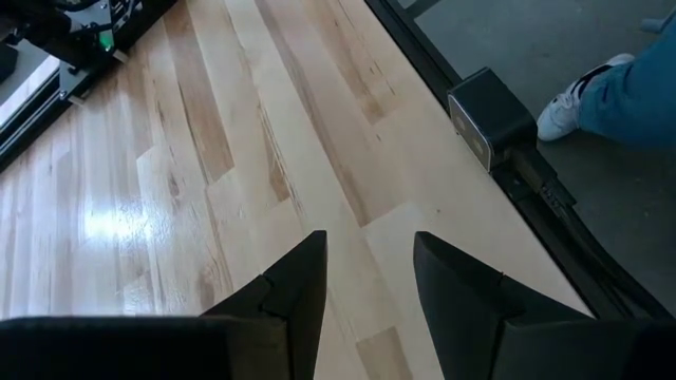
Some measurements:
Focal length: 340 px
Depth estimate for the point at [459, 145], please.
24.0 cm
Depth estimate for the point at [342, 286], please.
24.8 cm
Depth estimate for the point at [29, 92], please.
62.5 cm
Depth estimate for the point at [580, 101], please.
82.6 cm
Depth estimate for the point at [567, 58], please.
100.4 cm
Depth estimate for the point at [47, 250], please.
44.8 cm
